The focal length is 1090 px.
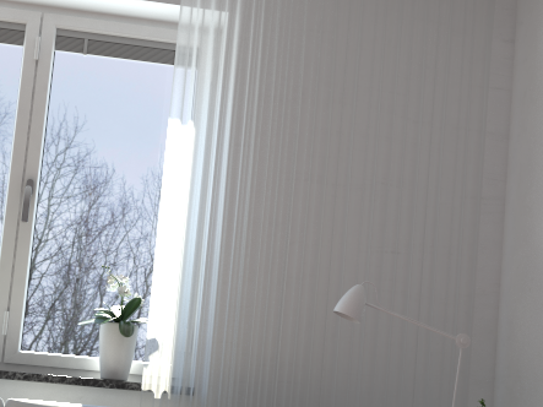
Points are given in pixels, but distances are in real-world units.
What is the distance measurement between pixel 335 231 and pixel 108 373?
1.05 metres

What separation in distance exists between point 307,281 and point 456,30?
121cm

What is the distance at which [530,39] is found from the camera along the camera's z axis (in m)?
4.44

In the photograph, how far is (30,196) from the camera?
432cm

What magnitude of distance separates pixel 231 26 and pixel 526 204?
1.35m

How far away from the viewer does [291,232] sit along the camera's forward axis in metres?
4.27

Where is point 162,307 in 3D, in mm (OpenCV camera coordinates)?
(-417, 396, 4132)

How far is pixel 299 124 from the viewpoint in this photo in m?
4.34

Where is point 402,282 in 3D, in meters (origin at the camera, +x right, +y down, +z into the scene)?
(0.52, 0.31, 4.28)

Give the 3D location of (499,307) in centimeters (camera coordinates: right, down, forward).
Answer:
(92, 42, 442)

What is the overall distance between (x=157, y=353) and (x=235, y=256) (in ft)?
1.57

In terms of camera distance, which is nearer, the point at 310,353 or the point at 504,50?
the point at 310,353

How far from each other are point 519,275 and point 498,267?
199 millimetres

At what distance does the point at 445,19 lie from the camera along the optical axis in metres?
4.49

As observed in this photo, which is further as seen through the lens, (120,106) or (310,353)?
(120,106)

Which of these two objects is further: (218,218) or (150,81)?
(150,81)

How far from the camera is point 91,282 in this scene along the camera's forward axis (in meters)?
4.42

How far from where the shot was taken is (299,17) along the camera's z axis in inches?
172

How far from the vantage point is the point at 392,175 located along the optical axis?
4.37 m

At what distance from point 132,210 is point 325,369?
1.04m

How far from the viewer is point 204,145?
14.0ft
